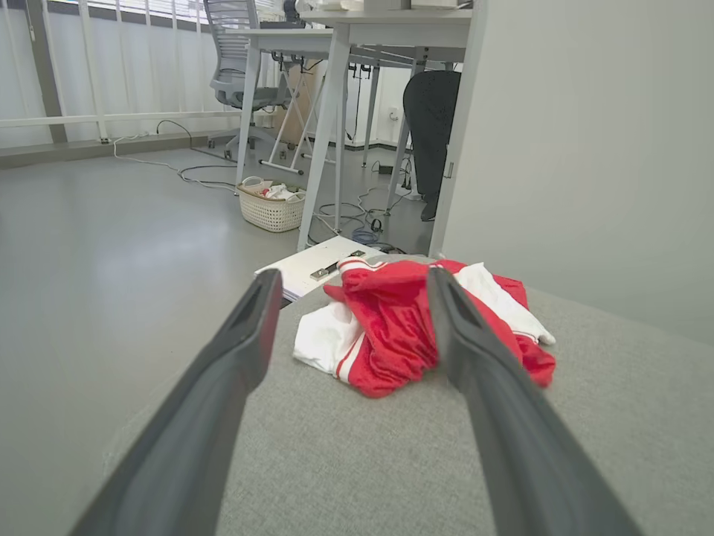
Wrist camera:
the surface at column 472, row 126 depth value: 714 mm
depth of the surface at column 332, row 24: 979 mm
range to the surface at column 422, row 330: 314 mm
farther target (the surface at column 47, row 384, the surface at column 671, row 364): The surface at column 47, row 384
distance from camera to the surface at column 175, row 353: 864 mm
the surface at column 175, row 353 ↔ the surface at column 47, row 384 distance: 270 mm
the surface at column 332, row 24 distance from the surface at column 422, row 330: 999 mm
